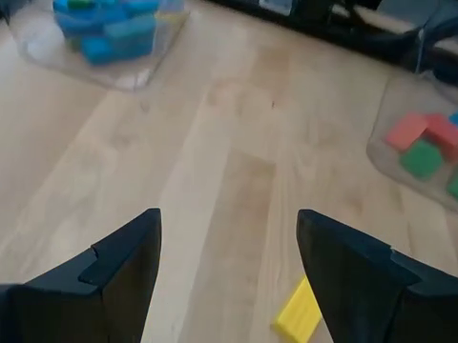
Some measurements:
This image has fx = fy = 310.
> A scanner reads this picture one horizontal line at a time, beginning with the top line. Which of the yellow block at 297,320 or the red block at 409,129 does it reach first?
the red block
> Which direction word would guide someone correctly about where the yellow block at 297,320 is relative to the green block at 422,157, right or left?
left
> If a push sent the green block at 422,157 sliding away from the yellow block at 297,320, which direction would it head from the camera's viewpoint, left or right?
right
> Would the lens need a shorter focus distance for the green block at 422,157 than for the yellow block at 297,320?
no
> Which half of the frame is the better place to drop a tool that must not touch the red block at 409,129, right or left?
left
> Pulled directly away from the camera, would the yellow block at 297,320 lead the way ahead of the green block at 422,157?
no
